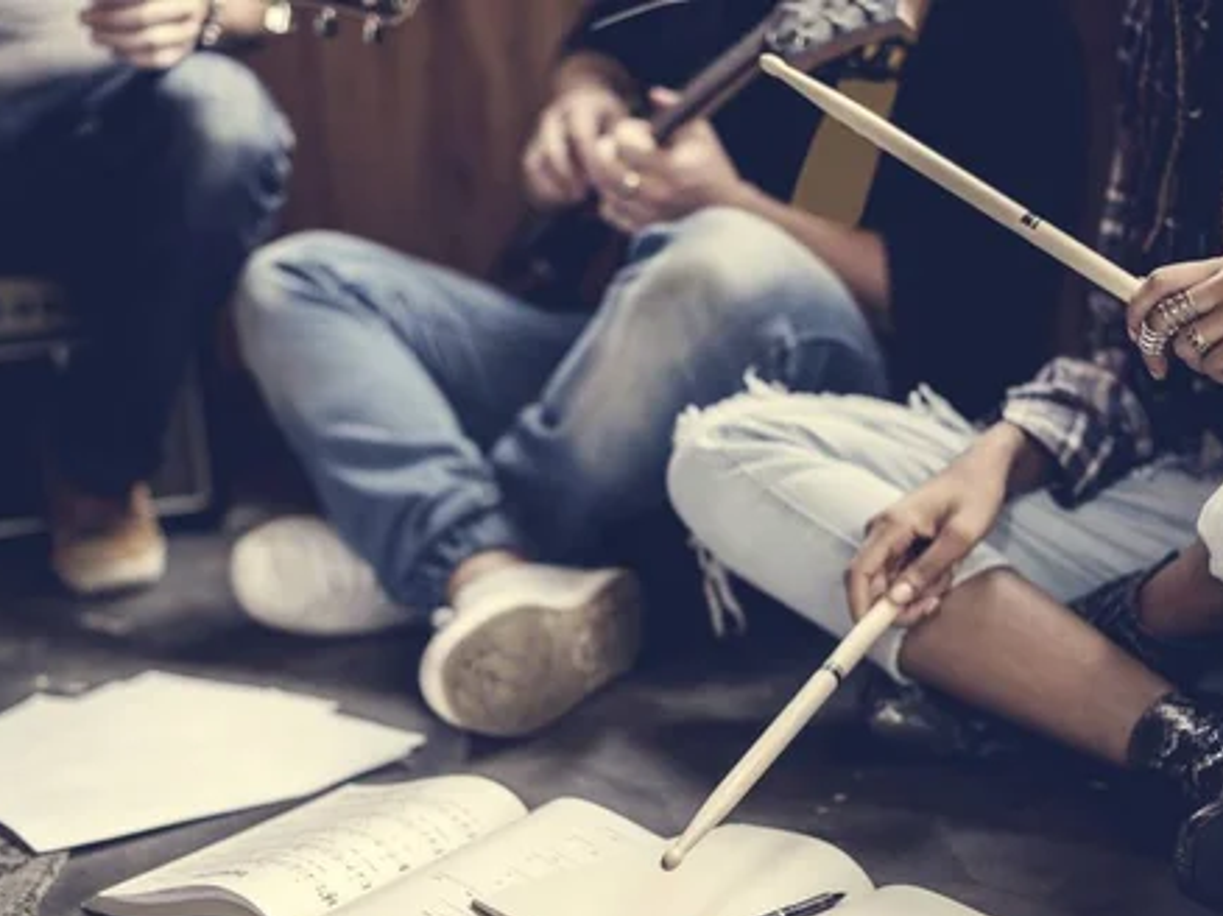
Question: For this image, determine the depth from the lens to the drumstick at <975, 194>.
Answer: It's roughly 175.8 centimetres from the lens.

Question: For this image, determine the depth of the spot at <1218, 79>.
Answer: It's roughly 195.2 centimetres from the lens.

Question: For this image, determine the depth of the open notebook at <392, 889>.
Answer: It's roughly 180.3 centimetres from the lens.

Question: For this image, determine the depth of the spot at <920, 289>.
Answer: It's roughly 219.3 centimetres from the lens.

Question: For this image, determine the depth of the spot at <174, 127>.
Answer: It's roughly 244.9 centimetres from the lens.

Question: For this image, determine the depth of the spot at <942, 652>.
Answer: It's roughly 196.3 centimetres from the lens.

